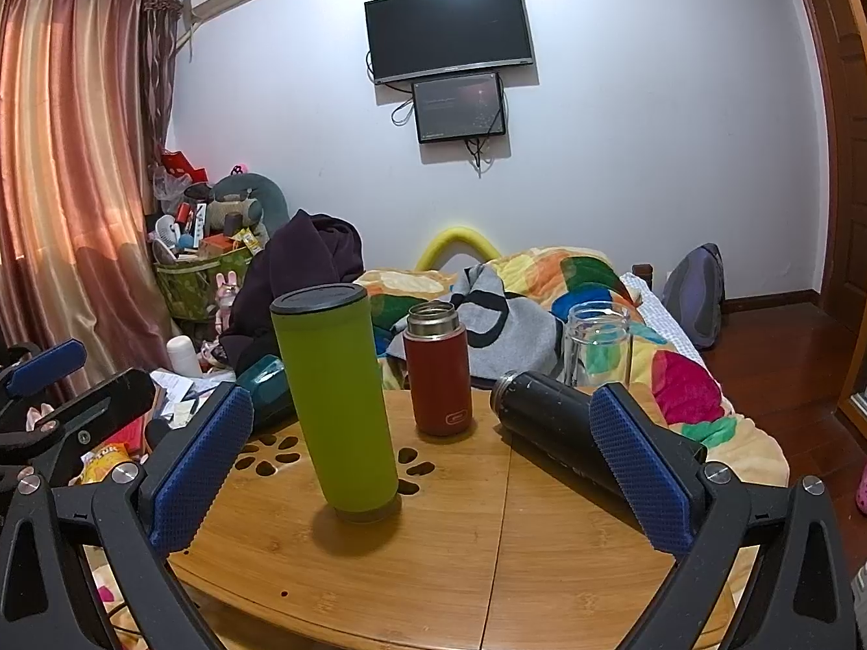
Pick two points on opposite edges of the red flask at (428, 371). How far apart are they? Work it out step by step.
Actual span: about 5.9 cm
Edge pixels: (407, 374), (468, 366)
Span in the image = sqrt((468 - 407)^2 + (374 - 366)^2) = 62 px
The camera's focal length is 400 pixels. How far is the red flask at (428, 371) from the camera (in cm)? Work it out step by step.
Distance from the camera = focal length * actual span / span in the image = 400 * 5.9 / 62 = 38.1 cm
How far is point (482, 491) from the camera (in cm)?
29.4
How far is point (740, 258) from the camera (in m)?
1.615
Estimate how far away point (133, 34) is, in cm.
155.7
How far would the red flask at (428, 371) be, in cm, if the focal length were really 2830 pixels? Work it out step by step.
Distance from the camera = focal length * actual span / span in the image = 2830 * 5.9 / 62 = 269.3 cm
